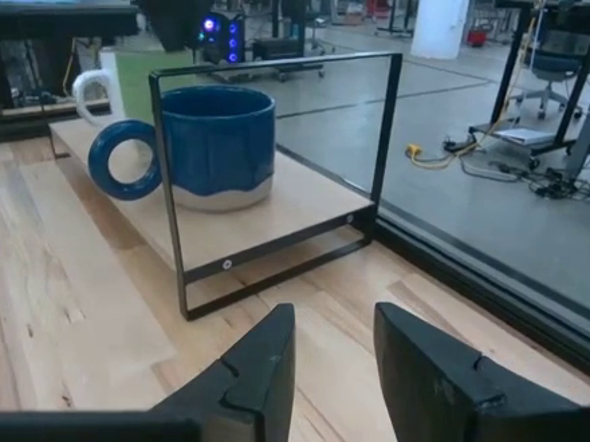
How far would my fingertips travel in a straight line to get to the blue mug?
about 0.274 meters
